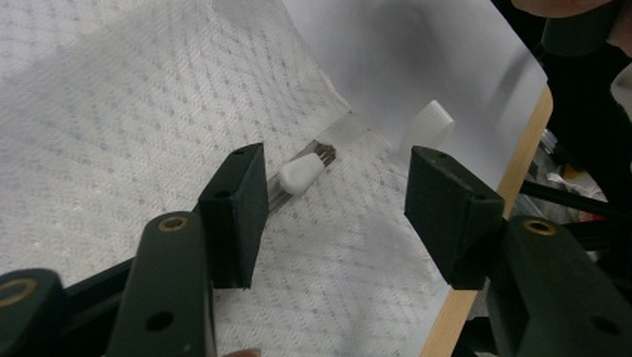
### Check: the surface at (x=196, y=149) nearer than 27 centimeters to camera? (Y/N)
Y

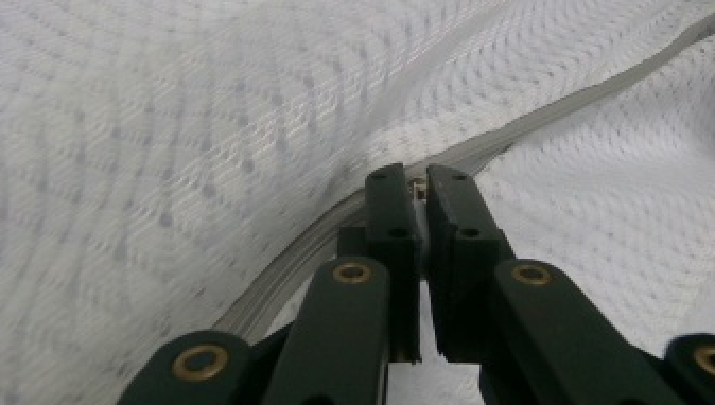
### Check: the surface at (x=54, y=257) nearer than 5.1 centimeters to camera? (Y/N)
N

